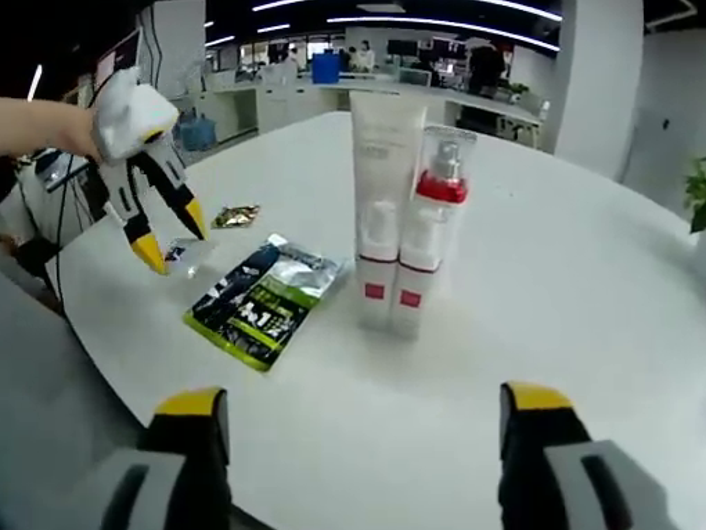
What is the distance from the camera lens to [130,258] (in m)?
0.33

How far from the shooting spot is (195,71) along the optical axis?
277.9 centimetres

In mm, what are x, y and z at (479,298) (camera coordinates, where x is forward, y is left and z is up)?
(283, -132, -35)

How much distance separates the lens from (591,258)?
13.60 inches

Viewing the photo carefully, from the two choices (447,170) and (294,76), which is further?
(294,76)

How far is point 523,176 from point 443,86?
3320 mm

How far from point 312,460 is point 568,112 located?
2727 mm

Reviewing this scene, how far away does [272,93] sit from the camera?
8.290 ft

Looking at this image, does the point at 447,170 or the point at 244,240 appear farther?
the point at 244,240

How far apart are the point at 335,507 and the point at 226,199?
1.504 feet

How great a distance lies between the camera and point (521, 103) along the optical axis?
2.92 metres

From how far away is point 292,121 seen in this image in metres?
2.63

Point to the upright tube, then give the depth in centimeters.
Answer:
[381, 208], 19.2 centimeters

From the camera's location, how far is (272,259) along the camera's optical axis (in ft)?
1.06

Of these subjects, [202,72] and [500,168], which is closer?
[500,168]

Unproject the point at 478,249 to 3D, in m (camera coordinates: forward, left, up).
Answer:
(0.351, -0.161, 0.019)

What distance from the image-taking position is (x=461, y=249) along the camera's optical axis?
1.148 ft

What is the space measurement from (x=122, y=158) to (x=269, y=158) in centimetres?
43.7
